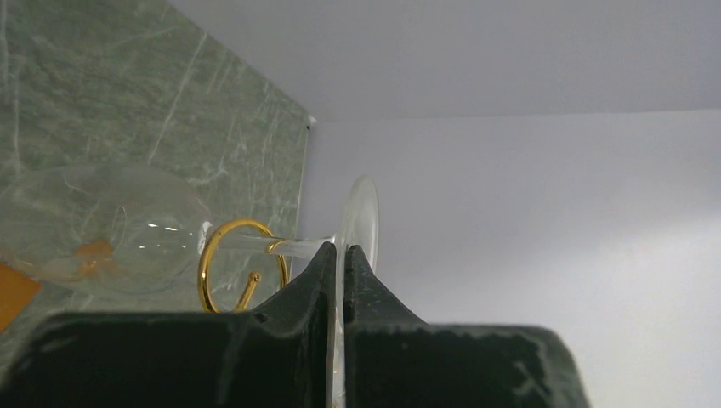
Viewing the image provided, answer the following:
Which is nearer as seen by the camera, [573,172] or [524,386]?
[524,386]

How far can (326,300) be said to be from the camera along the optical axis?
0.292 ft

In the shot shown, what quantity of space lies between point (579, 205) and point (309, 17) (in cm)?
57.7

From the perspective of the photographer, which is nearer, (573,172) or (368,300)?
(368,300)

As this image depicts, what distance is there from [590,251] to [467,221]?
0.226 meters

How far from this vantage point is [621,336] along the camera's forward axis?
63.4cm

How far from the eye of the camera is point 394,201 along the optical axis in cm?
80.7

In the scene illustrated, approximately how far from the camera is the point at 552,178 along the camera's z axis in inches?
27.83

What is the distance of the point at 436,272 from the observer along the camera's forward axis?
755 millimetres

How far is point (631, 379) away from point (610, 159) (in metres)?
0.388

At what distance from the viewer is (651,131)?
2.171 feet

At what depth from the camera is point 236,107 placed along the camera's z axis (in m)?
0.620

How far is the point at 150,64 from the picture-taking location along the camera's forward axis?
46.3cm

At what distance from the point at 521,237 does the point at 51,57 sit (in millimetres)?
744

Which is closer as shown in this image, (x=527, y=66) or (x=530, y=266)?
(x=527, y=66)

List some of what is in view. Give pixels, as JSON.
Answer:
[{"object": "wine glass rack", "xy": [241, 263]}]

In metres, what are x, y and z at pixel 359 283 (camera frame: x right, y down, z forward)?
(0.000, 0.020, 0.098)

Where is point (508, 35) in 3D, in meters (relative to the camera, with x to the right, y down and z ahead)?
(0.205, -0.234, 0.498)
